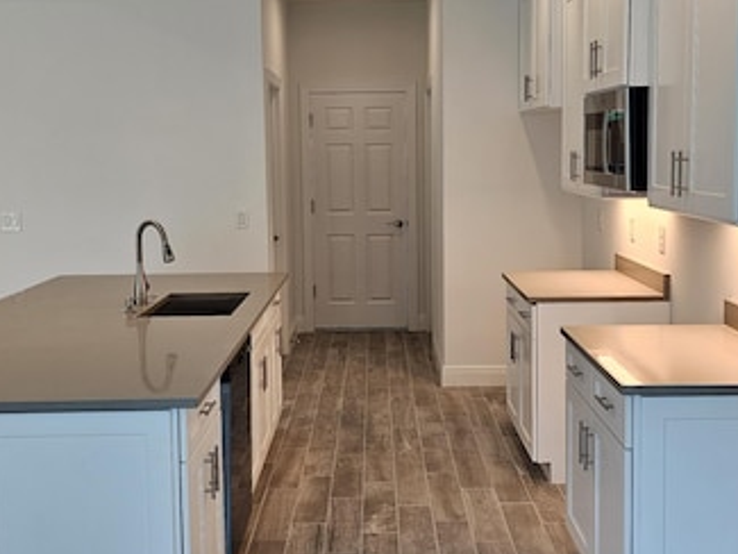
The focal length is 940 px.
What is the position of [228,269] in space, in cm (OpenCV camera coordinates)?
(-88, -5, 589)

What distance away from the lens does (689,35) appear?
9.19 feet

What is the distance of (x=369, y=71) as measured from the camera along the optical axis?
7.63 metres

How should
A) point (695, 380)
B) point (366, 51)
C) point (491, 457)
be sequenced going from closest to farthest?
point (695, 380)
point (491, 457)
point (366, 51)

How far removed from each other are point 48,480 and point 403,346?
489 cm

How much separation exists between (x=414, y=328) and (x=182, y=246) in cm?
261

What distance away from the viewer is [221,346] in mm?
3083

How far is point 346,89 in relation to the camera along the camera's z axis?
7658mm

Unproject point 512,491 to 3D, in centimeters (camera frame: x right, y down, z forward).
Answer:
(63, 94, 416)

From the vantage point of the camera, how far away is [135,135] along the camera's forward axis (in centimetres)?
578

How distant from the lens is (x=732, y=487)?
8.47 ft

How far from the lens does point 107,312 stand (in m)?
3.77

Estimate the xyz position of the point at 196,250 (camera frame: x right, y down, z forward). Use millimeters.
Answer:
(-1079, -165, 5888)

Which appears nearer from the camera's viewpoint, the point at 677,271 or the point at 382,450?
the point at 677,271

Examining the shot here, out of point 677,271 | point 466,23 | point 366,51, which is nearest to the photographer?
point 677,271

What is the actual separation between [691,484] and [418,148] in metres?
5.41

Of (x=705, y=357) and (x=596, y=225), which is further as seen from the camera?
(x=596, y=225)

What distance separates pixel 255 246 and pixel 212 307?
1.71m

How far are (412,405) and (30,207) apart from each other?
2.64 m

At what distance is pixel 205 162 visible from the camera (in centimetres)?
581

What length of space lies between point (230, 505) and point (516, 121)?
10.8 ft

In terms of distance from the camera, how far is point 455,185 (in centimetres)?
579

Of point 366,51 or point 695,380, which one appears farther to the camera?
point 366,51
